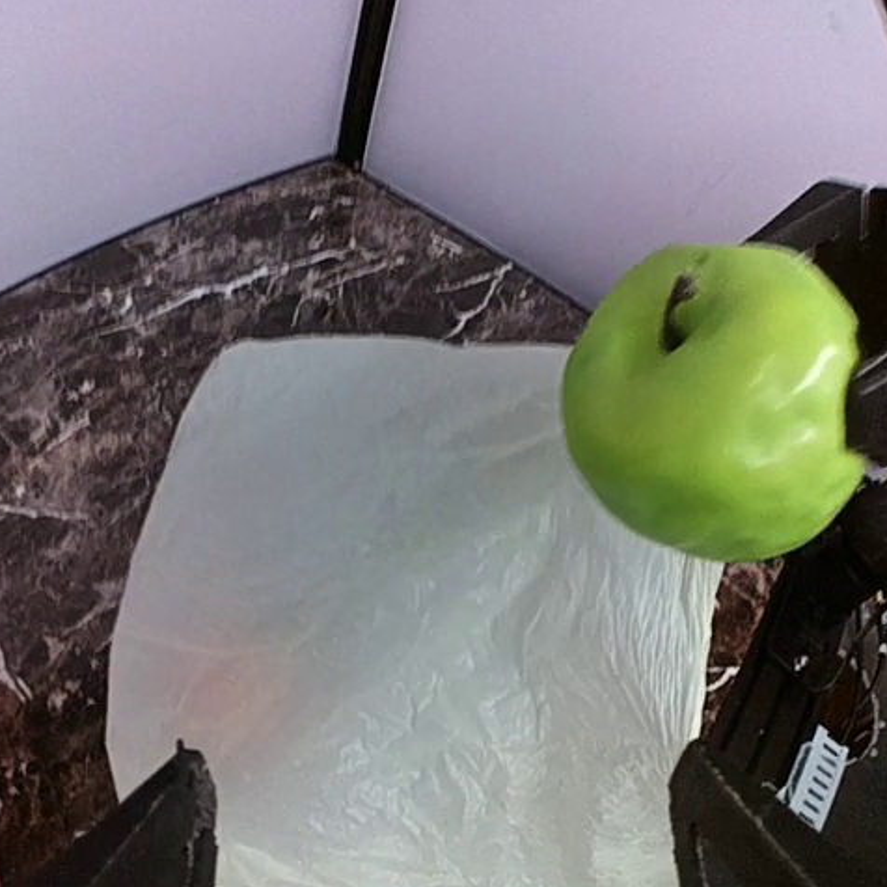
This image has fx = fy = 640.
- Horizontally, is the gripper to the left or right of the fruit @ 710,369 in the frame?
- left
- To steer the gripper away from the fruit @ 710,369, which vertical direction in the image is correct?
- down
